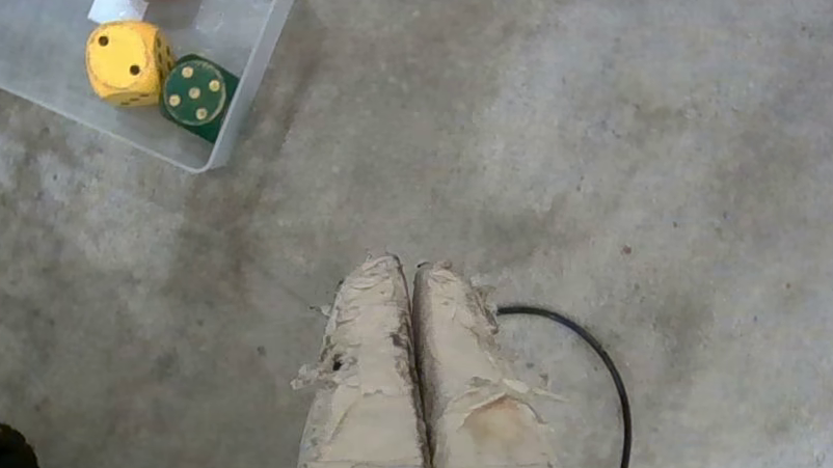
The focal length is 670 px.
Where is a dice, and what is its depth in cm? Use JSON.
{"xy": [128, 53], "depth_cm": 47.9}
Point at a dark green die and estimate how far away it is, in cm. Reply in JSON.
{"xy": [197, 84], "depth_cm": 47.9}
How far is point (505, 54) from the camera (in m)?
0.515
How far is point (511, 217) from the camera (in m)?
0.527
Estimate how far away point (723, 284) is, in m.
0.521
